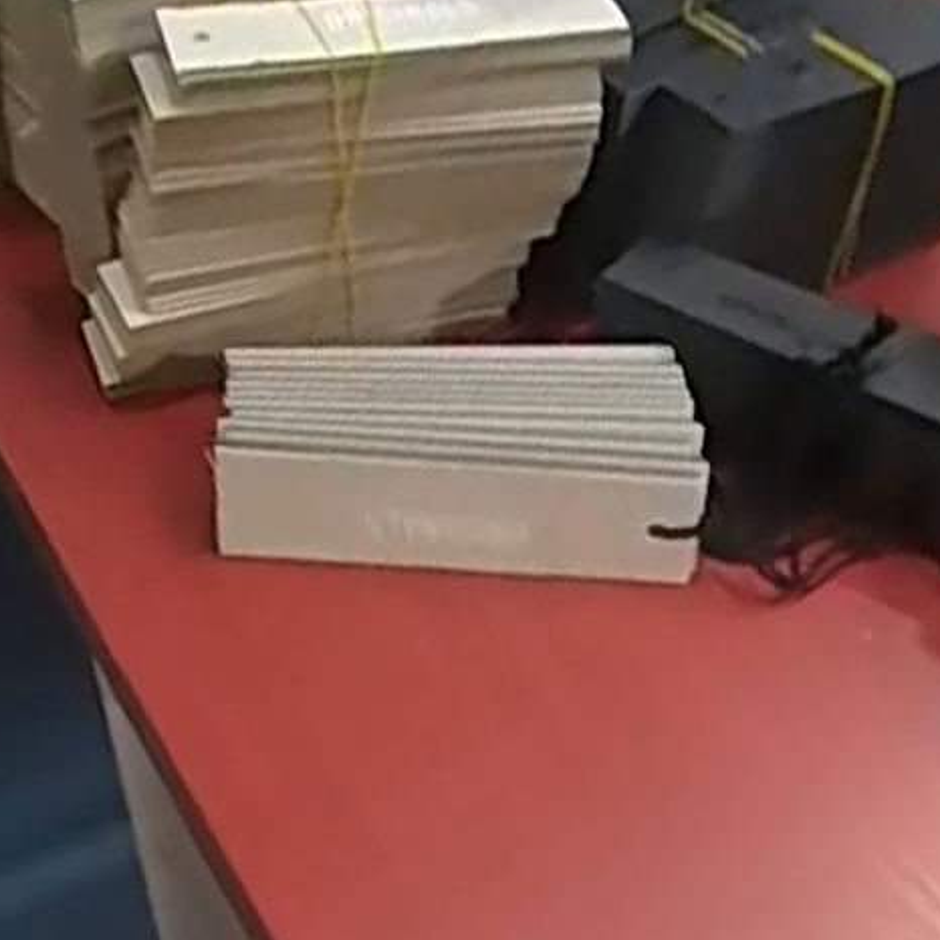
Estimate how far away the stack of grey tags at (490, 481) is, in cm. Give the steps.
Edge pixels: (211, 443), (709, 472)
Real size ≈ 13.5 cm
Size in pixels = √((709 − 211)² + (472 − 443)²) = 499 px
Focal length ≈ 1610 px
Depth = focal length × real size / size in pixels = 1610 × 13.5 / 499 = 43.6 cm
